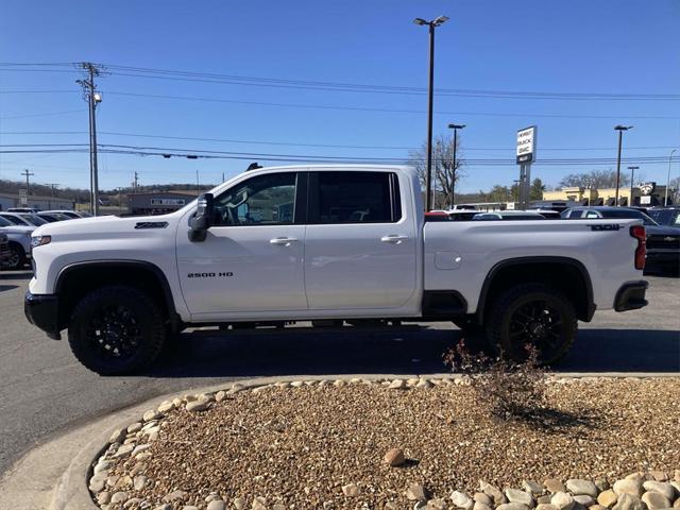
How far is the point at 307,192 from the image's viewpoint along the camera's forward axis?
5285 millimetres

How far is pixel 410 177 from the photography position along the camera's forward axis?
215 inches

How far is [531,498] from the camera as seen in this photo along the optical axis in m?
2.80

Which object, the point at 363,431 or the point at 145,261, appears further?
the point at 145,261

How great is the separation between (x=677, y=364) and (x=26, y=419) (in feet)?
20.9

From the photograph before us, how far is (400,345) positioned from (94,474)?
4.01 m

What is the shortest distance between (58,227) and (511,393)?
4.36m

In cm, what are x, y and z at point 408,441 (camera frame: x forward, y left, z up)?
(338, -44, -120)

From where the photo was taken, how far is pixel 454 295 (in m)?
5.30

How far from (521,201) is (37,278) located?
998 inches

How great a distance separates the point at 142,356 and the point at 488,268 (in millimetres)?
3569

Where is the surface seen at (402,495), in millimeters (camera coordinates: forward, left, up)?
(2830, -336, -1300)

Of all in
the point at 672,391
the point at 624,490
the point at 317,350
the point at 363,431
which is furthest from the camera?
the point at 317,350

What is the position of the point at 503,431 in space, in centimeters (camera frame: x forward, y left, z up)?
(344, -107, -116)

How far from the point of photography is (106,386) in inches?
200

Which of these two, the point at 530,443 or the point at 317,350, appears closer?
the point at 530,443

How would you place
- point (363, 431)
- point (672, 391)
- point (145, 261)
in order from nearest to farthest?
point (363, 431), point (672, 391), point (145, 261)

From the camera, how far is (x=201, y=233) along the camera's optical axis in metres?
5.03

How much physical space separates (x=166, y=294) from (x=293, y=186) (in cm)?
165

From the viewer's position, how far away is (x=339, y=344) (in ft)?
21.5

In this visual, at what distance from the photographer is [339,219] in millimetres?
5258

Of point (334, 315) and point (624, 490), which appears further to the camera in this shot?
point (334, 315)

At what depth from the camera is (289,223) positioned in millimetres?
5188
